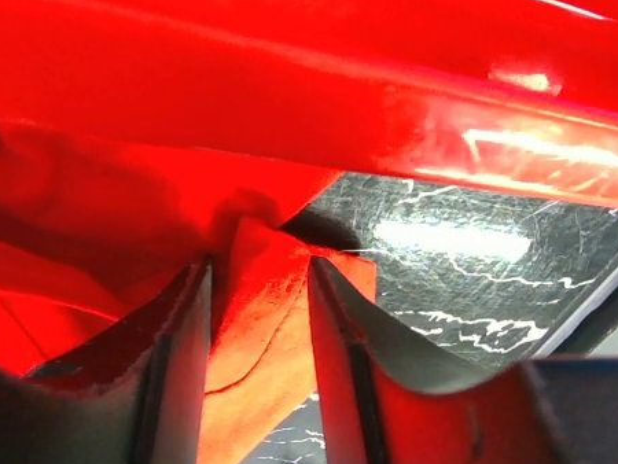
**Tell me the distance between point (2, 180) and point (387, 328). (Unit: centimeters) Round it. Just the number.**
10

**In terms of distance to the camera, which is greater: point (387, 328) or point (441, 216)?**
point (441, 216)

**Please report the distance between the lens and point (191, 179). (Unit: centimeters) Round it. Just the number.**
15

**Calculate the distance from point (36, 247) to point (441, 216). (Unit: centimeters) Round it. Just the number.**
13

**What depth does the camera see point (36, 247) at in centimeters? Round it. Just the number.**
14

